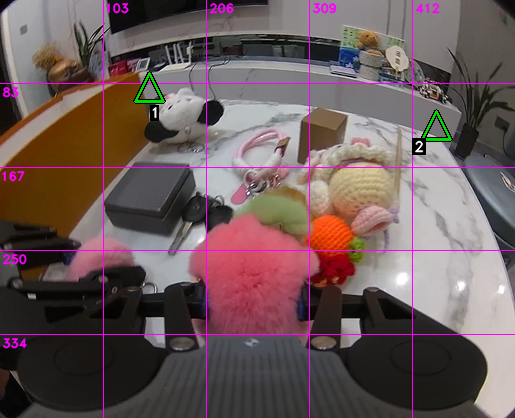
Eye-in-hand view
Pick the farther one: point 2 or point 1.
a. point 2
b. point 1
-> b
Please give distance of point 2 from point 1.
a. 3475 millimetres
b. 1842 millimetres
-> b
